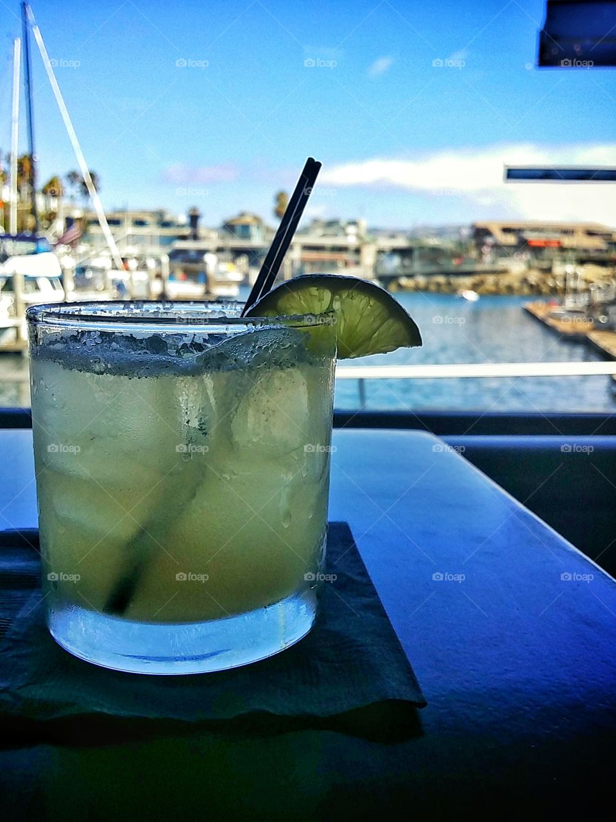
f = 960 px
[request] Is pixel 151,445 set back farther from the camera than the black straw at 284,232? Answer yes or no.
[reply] No
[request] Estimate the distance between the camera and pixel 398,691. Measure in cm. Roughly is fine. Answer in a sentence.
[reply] I'd estimate 23 cm.
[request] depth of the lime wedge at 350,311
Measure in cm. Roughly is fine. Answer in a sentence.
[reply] The depth is 28 cm.
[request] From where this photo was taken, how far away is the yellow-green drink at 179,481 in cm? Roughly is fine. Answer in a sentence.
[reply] Its depth is about 24 cm.
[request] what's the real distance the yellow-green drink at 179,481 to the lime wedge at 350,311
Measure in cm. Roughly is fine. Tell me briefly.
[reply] Roughly 7 cm in a straight line.
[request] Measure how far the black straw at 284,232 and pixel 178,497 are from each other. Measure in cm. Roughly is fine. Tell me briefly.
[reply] 9 cm
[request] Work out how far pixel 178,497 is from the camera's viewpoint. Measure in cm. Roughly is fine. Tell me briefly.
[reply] About 24 cm from the camera.
